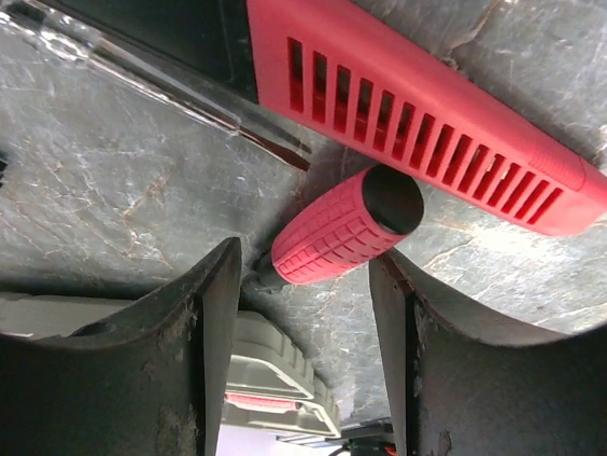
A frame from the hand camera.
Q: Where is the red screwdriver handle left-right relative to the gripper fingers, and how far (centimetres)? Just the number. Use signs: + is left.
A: -0.9
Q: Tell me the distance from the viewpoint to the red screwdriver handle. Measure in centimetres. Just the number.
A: 10.8
